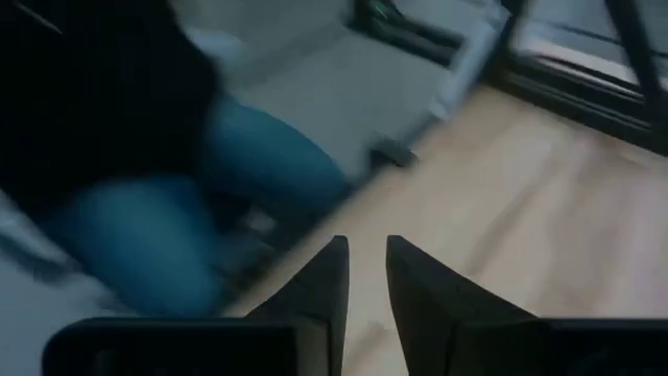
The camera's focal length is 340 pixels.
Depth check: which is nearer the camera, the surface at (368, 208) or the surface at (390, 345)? The surface at (390, 345) is closer.
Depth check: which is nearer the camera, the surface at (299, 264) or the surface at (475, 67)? The surface at (299, 264) is closer.
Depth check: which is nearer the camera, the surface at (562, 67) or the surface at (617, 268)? The surface at (617, 268) is closer.
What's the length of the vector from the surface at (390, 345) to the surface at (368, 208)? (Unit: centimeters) Just about 13.9 centimeters.
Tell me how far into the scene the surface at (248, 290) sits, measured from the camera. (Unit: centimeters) It's 30.3 centimeters away.
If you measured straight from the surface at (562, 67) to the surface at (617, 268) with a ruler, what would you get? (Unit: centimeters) About 31.8 centimeters.
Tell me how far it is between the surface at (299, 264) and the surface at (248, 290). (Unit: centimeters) Estimated: 5.1 centimeters.
